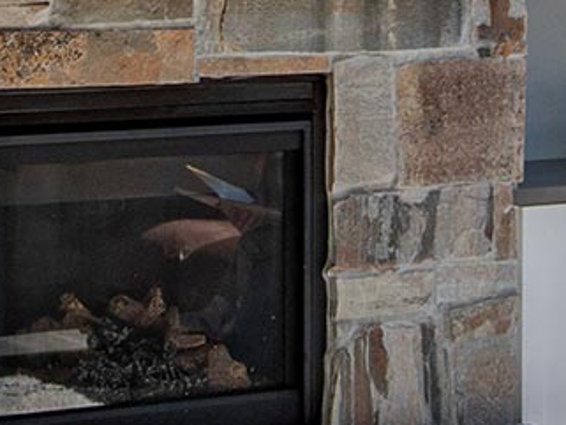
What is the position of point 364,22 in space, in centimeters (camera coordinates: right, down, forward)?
(14, -34, 501)

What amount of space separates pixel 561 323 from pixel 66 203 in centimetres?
113

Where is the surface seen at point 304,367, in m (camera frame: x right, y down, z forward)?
(0.04, 0.28, 5.12)

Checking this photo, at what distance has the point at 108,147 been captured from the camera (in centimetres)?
485

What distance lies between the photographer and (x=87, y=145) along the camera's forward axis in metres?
4.83

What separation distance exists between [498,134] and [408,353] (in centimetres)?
44

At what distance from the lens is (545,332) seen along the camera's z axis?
5.46 metres

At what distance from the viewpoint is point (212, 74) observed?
4.86m

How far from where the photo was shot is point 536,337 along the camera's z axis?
5.45 meters

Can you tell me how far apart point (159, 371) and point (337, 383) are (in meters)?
0.33

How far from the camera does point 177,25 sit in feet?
15.8

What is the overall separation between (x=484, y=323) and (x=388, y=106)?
1.57ft

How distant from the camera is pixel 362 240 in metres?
5.07

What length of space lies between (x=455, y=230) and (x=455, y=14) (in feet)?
1.30

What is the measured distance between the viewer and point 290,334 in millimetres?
5123

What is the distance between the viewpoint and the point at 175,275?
4.99 m

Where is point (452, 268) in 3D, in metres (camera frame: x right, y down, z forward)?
(0.31, 0.10, 5.19)

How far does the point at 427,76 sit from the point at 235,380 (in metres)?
0.65
